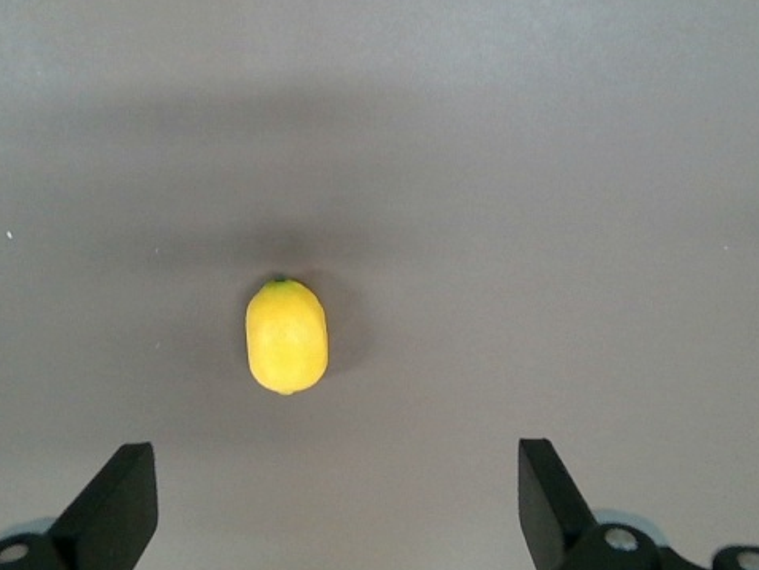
The lemon — how wide is it in reality in cm? No need to be exact. Reply in plain English.
Answer: 6 cm or so.
I'd like the real length of the lemon, please. Measure in cm. No need to be exact. Reply in plain English.
Answer: It's about 8 cm long.
